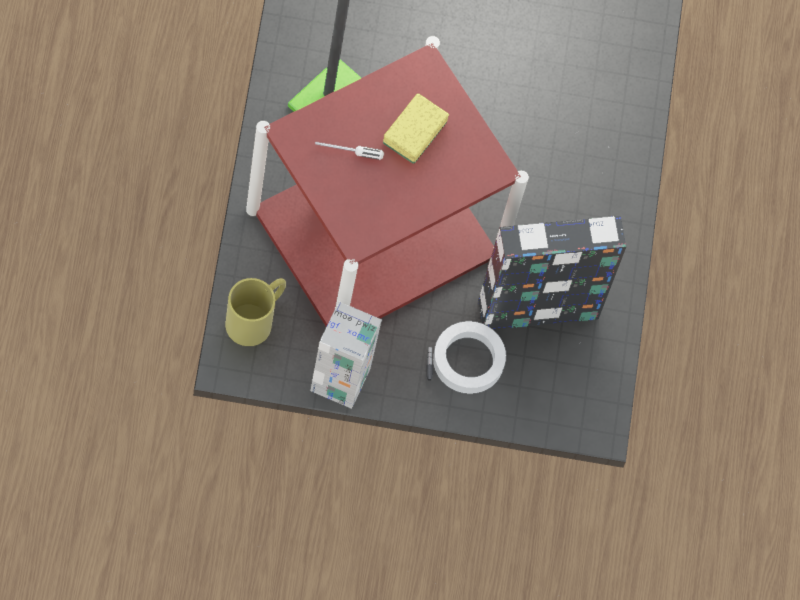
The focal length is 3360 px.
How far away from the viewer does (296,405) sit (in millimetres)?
5107

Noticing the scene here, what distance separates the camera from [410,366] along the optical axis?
16.890 feet

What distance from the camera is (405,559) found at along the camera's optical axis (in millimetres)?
5959

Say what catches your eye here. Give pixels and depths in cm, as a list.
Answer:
- screwdriver (360, 151): 493.7 cm
- box (345, 354): 493.6 cm

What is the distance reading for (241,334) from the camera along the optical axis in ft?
16.73

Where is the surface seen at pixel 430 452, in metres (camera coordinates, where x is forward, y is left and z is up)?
(6.042, -0.055, -0.274)

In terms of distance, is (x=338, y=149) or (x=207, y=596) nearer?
(x=338, y=149)

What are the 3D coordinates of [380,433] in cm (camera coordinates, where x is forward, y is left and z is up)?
(604.7, 3.5, -24.1)

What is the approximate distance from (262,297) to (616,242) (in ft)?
1.84

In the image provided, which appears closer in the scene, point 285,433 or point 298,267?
point 298,267

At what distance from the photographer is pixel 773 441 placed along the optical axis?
611.2 cm

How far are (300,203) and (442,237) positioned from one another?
0.23 metres

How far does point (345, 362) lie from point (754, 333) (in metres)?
1.43

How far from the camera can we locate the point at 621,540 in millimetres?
6010

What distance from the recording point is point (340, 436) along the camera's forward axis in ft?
19.81

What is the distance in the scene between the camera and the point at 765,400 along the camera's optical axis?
6.14 meters

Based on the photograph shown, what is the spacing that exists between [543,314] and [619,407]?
0.605 ft
